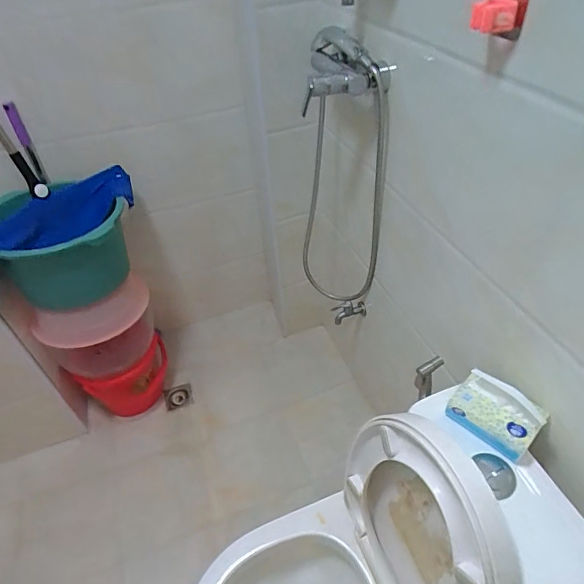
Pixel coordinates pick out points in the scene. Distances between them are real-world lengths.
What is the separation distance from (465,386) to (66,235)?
103.4 centimetres

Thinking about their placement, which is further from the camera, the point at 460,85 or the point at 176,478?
the point at 176,478

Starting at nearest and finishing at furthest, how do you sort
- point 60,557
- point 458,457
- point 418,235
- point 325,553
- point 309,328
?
point 458,457 → point 325,553 → point 418,235 → point 60,557 → point 309,328

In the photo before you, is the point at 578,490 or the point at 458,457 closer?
the point at 458,457

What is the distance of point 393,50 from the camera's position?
0.87 m

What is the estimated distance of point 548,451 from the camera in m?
0.75

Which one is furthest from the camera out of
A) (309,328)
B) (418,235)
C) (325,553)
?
(309,328)

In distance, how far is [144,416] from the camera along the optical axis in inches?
70.81

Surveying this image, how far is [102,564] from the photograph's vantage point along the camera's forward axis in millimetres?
1432

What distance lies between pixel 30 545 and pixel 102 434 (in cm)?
43.0

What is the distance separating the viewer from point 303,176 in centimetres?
140.0

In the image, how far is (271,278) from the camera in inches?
75.65

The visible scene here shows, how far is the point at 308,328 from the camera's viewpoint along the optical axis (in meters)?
2.04

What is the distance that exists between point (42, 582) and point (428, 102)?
1803mm

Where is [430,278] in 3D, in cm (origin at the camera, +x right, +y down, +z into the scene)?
(41.3, -4.2, 128.4)

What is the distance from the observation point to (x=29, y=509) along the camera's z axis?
156.9cm

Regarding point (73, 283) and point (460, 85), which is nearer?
point (460, 85)

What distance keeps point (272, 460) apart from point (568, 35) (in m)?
1.54

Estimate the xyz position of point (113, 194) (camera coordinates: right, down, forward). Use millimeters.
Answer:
(-559, -306, 1347)

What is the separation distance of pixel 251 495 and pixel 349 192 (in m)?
1.12

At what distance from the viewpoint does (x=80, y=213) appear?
122.7cm

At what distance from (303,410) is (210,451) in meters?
0.40

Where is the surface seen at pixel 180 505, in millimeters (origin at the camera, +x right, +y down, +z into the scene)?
(-409, 781, 1574)
